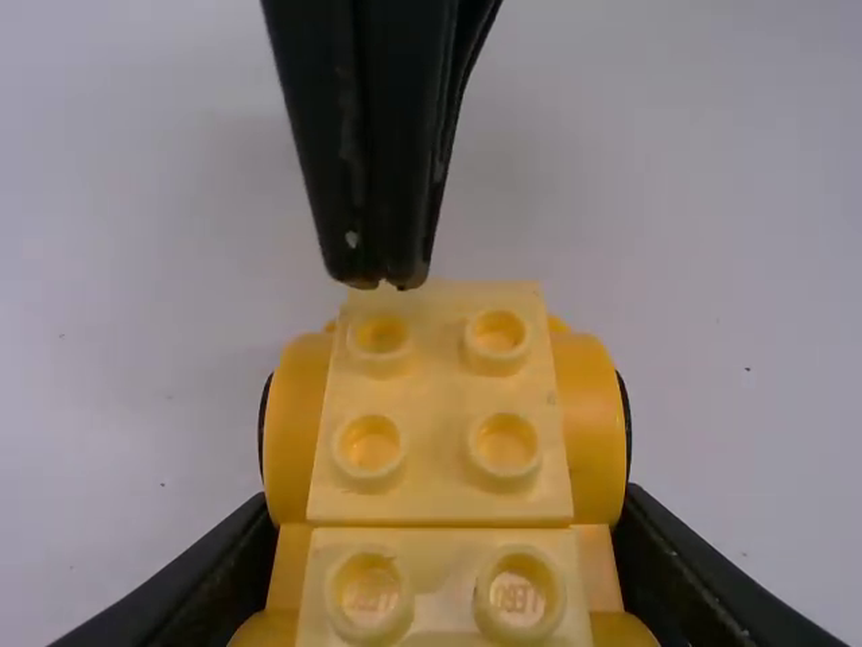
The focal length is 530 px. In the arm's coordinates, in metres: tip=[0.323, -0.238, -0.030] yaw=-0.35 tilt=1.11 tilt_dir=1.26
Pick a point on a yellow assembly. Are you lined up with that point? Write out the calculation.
Yellow assembly: at (431, 406)
Spot straight below the gripper: (445, 519)
Offset right in the image ≈ 0.001 m
Offset up in the image ≈ 0.005 m
Image right, in the arm's axes = (cos(yaw), sin(yaw)) = (cos(-0.35), sin(-0.35)) = (0.939, -0.343)
Image up, in the arm's axes = (-sin(yaw), cos(yaw)) = (0.343, 0.939)
Move = offset right × image right + offset up × image up = 0.001 × (0.939, -0.343) + 0.005 × (0.343, 0.939) = (0.003, 0.004) m
Goal = tip + move = (0.323, -0.238) + (0.003, 0.004) = (0.326, -0.234) m
Length of the move = √(0.003² + 0.004²) = 0.005 m
Lined up (within 0.02 m)? 0.005 < 0.02, so yes
